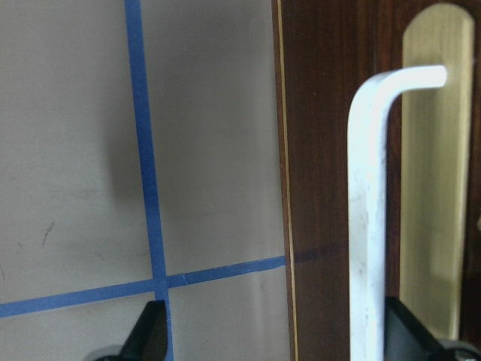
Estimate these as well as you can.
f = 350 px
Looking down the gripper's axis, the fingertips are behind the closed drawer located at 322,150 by 6.6 cm.
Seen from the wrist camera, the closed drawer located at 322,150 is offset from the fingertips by 3.7 cm to the right.
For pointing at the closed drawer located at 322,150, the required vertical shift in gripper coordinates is up.
